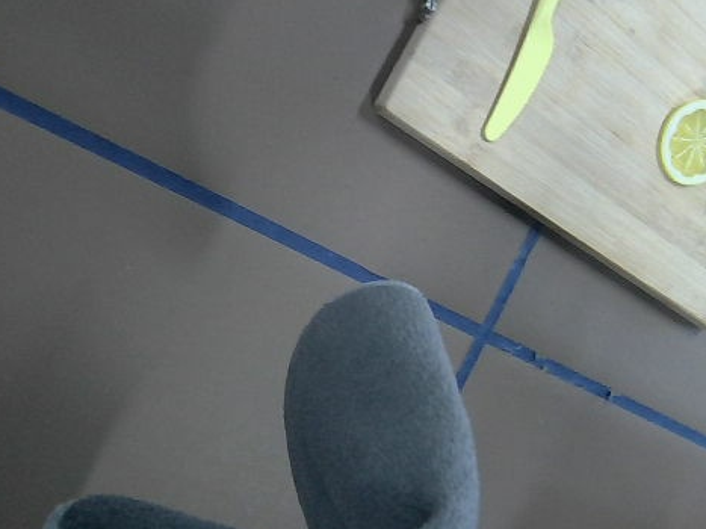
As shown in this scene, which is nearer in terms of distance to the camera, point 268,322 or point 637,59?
point 268,322

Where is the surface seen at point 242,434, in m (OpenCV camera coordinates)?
(-0.068, 0.105, 0.435)

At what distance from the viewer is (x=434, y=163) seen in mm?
445

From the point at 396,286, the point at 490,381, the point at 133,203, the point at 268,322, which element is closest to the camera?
the point at 396,286

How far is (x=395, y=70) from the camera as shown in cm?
41.5

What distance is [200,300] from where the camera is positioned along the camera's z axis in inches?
16.18

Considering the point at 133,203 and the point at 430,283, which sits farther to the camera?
the point at 430,283

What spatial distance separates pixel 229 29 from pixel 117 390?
8.36 inches

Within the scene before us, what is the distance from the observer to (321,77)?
41.0 centimetres

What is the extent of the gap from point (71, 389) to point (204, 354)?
0.075 m

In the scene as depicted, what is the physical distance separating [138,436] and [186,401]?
1.32 inches

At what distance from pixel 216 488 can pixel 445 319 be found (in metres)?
0.181

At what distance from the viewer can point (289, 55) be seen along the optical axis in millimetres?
402

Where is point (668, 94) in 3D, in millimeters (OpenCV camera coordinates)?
(215, -116, 475)

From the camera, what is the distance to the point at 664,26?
1.522ft

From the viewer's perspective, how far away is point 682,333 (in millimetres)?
542

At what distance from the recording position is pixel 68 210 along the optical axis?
0.379 metres

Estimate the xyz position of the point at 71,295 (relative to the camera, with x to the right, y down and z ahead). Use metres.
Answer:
(-0.153, 0.017, 0.387)

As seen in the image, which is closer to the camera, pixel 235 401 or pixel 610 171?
pixel 235 401

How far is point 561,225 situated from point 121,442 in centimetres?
30.8

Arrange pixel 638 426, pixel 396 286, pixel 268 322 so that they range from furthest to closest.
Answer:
1. pixel 638 426
2. pixel 268 322
3. pixel 396 286

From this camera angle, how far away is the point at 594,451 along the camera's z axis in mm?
534

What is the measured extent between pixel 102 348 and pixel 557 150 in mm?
304
